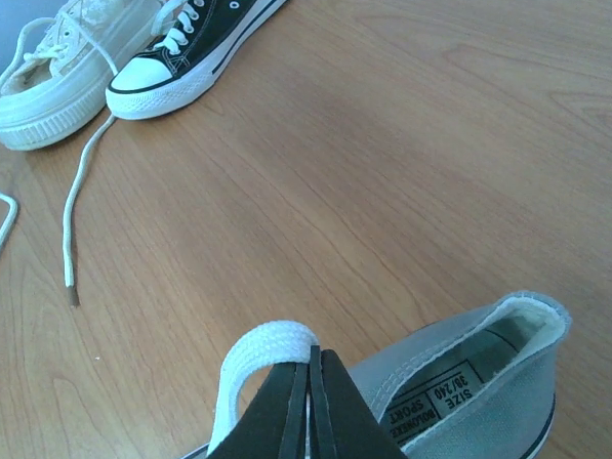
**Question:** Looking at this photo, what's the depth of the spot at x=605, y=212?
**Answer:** 224 mm.

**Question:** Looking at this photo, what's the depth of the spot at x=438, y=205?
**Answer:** 252 mm.

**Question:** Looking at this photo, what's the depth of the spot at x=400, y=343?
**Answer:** 173 mm.

